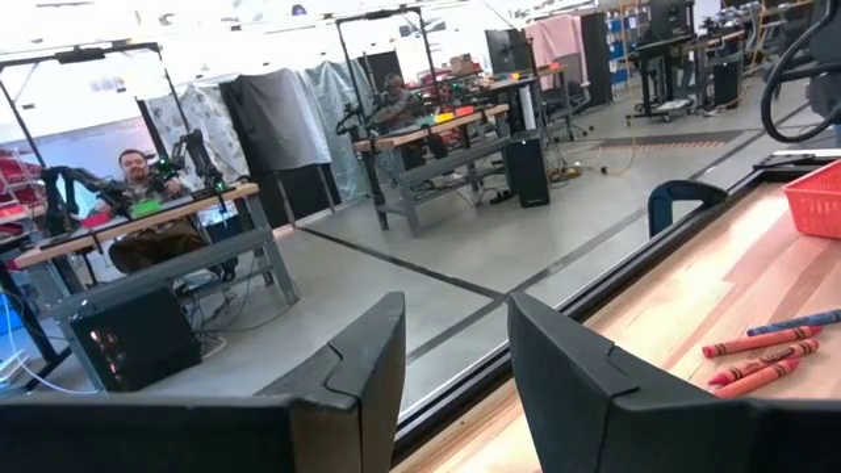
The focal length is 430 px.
Depth aside, aligning with the red-orange crayon located at (802, 333) needs a move of 28.9 centimetres to the right and 12.8 centimetres down.
Along where the gripper points, the separation between its tips and the red-orange crayon located at (802, 333) is 19.3 centimetres.
